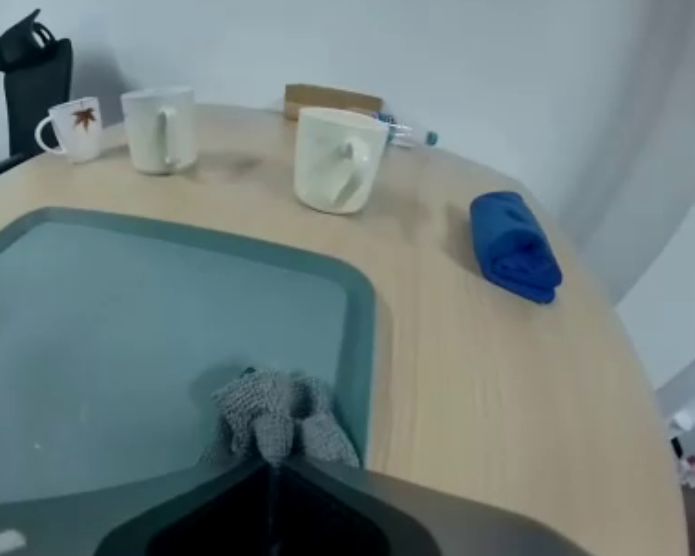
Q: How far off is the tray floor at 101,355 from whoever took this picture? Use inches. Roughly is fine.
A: The camera is 4 in from the tray floor at 101,355.
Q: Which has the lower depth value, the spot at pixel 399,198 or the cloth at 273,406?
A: It looks like the cloth at 273,406 is nearer.
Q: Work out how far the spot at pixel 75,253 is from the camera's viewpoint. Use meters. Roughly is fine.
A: 0.16 m, roughly.
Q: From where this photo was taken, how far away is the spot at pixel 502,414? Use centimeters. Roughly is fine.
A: Close to 15 cm.
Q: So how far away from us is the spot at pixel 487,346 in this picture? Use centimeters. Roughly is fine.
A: The spot at pixel 487,346 sits about 20 cm away.
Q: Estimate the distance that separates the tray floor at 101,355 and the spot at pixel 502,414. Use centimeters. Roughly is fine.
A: Straight line: 24 cm.
